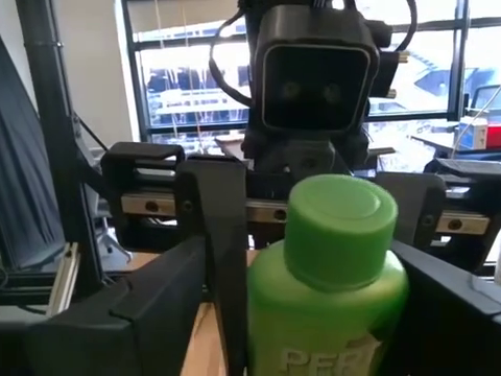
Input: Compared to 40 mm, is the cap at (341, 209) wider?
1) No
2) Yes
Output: 1
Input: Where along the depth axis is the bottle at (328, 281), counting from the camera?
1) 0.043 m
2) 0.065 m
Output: 2
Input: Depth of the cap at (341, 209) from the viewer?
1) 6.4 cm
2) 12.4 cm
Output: 1
